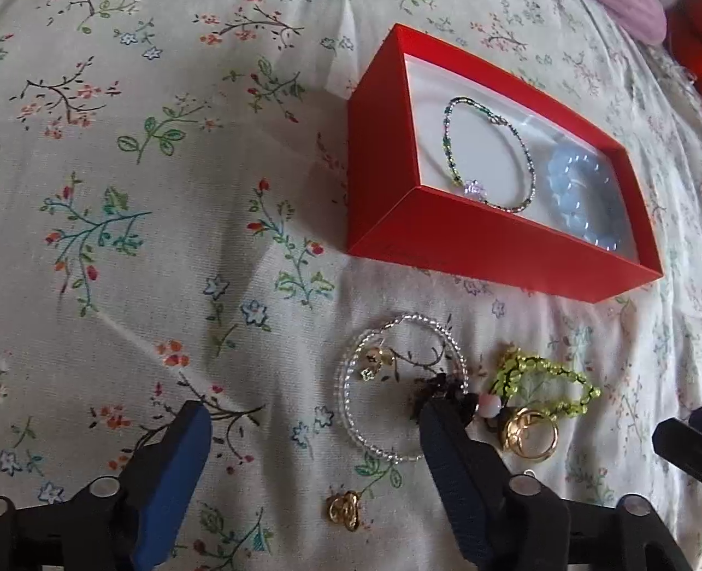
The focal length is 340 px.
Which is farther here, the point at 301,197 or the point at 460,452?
the point at 301,197

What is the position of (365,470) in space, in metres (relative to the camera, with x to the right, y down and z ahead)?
(0.007, 0.072, 0.146)

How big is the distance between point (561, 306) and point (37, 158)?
27.9 centimetres

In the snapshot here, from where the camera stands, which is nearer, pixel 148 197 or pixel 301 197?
pixel 148 197

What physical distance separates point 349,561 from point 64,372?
128 millimetres

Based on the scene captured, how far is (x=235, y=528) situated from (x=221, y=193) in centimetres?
12.6

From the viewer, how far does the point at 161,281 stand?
13.3 cm

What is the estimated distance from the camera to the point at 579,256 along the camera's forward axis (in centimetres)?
16.6

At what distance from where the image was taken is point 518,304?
199mm

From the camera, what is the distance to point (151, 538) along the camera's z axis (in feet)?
0.198

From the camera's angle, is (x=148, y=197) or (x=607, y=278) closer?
(x=148, y=197)

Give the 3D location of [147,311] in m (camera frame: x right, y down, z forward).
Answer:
(-0.071, 0.009, 0.128)

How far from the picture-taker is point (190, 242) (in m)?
0.140

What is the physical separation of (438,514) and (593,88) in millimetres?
397

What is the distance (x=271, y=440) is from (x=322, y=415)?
0.022 metres

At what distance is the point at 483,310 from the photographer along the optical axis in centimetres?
18.8

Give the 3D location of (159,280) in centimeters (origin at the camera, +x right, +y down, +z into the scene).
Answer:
(-6.9, -0.2, 13.2)

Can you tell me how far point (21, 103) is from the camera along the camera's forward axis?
0.412 ft

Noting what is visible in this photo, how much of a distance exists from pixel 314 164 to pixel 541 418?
0.170m

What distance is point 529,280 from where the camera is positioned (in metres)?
0.195

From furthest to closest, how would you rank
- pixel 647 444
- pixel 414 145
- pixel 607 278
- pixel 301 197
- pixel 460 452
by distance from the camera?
pixel 647 444, pixel 607 278, pixel 301 197, pixel 414 145, pixel 460 452

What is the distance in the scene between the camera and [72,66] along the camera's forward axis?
0.458 ft

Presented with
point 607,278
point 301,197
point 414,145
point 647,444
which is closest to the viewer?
point 414,145
